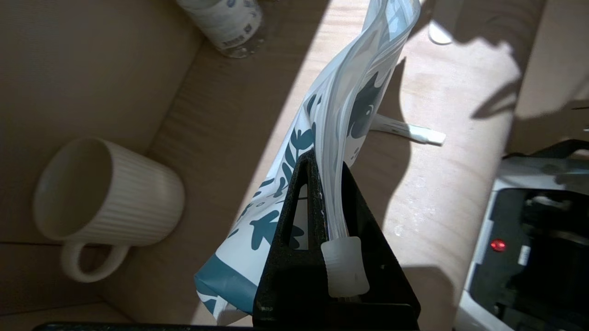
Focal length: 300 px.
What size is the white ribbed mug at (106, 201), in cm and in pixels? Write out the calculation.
Physical size ≈ 11.1 cm
Edge pixels: (67, 144), (136, 246)
Size in pixels = √((136 − 67)² + (246 − 144)²) = 123 px
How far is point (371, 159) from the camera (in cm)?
27.3
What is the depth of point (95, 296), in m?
0.325
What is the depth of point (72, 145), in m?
0.263
